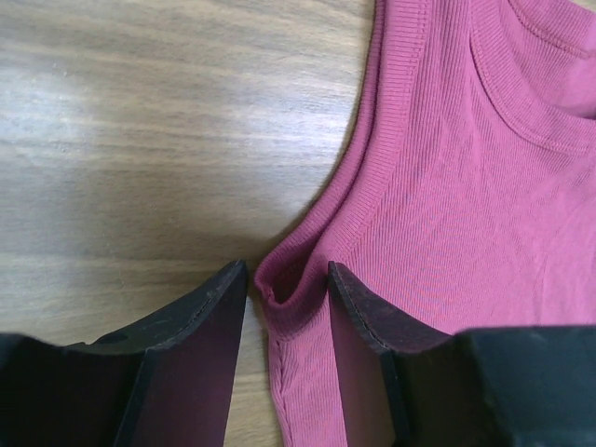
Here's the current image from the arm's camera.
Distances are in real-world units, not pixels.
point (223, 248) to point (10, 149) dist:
75 millimetres
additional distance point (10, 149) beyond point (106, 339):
37 millimetres
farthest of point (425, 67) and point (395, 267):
point (395, 267)
